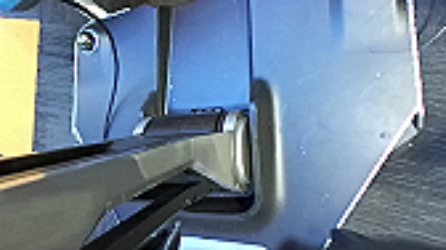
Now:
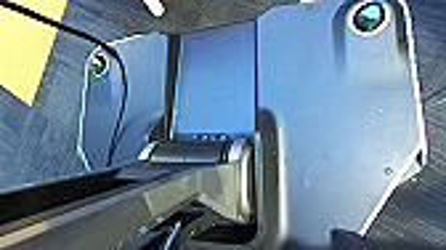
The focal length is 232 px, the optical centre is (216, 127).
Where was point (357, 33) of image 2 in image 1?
out of view
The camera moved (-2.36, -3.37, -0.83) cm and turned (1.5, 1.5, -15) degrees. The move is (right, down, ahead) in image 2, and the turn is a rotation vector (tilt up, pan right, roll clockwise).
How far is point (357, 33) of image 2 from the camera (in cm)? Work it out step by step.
In image 1: out of view, so can't triangulate
Estimated depth ≈ 36.2 cm
